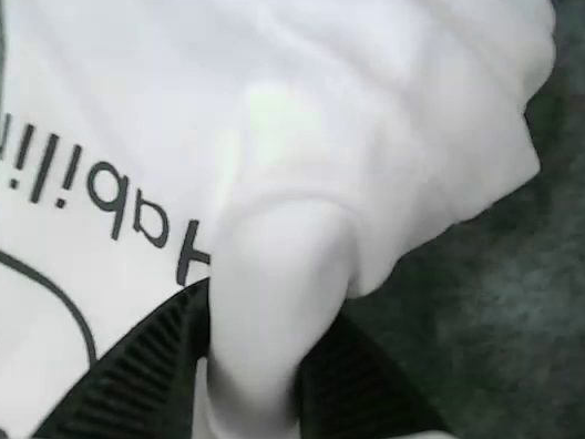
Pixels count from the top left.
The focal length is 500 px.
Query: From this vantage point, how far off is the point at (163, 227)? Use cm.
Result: Estimated at 14.3 centimetres.
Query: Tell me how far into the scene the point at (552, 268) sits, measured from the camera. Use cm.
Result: It's 14.5 centimetres away.
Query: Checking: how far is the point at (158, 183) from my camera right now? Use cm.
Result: Around 14.0 centimetres.
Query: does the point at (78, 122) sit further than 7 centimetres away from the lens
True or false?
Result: True.
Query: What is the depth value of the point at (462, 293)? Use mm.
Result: Depth: 148 millimetres.
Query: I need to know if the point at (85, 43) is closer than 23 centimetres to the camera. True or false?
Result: True.
